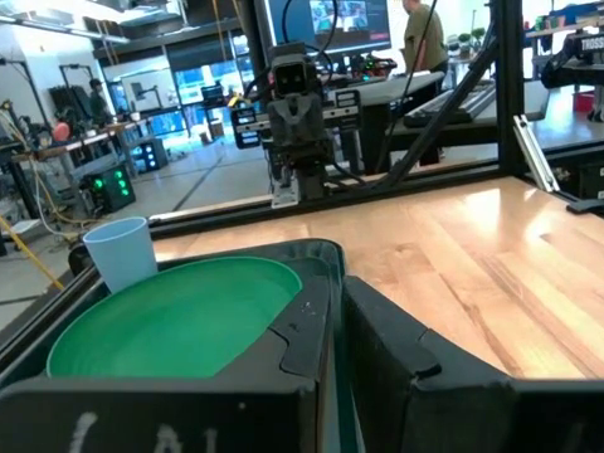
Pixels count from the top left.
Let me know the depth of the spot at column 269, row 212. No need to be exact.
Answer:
approx. 0.76 meters
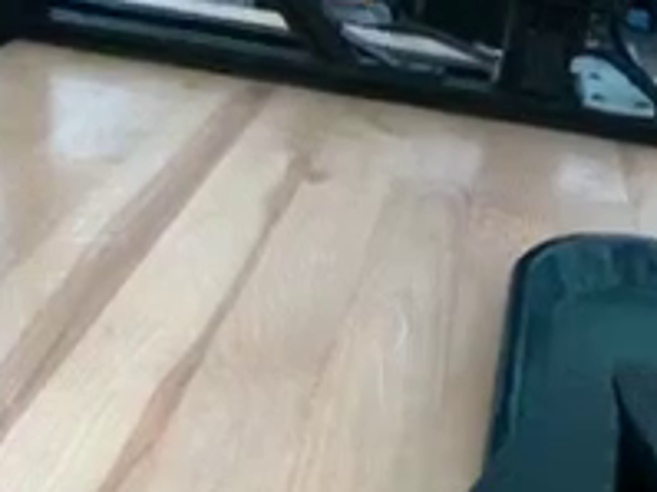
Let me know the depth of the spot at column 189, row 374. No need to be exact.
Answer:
approx. 0.41 meters
